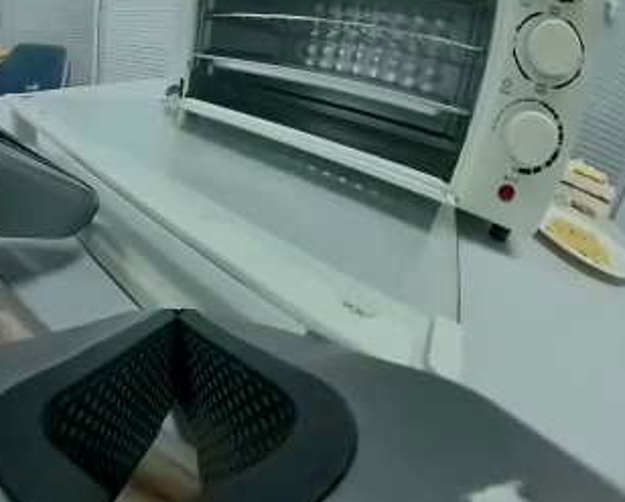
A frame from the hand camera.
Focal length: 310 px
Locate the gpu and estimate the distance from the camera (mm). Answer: no gpu in view
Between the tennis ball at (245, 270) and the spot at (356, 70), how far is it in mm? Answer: not found
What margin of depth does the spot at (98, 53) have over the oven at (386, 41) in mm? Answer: about 529mm
